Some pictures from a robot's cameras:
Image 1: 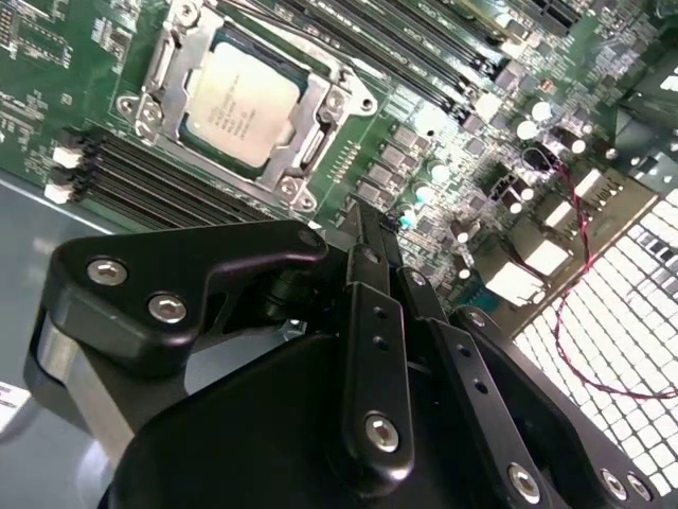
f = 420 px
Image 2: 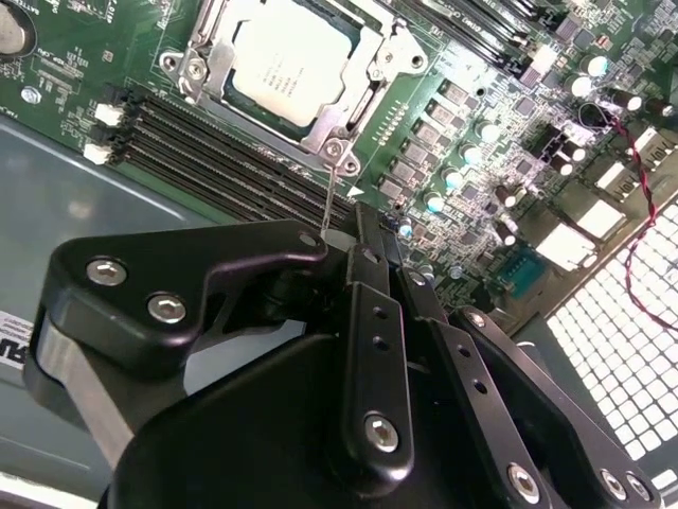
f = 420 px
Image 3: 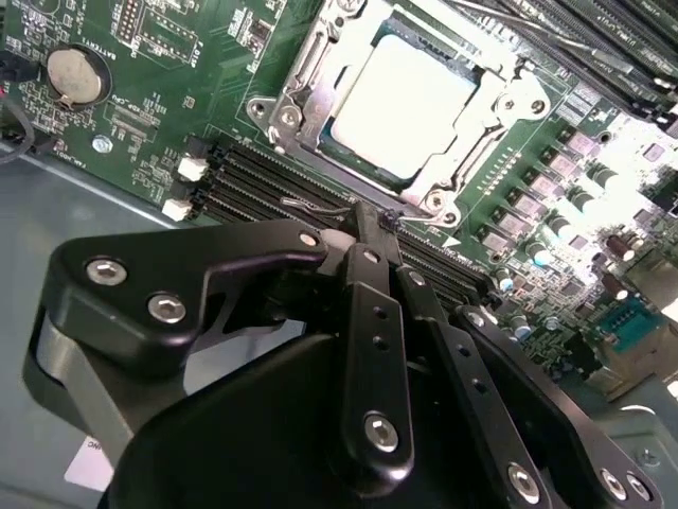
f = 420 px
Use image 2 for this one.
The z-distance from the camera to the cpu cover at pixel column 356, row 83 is 182 millimetres.
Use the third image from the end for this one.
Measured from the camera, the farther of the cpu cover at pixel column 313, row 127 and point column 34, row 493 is the cpu cover at pixel column 313, row 127.
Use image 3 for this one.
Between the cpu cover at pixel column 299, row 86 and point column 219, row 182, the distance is 54 millimetres.
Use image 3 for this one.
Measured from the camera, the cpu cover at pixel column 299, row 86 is 156 millimetres away.
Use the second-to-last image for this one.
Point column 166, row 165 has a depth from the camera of 208 millimetres.
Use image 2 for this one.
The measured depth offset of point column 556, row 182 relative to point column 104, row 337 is 142 millimetres.
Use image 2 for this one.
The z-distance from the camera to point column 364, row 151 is 203 millimetres.
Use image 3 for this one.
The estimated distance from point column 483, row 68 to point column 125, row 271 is 141 millimetres.
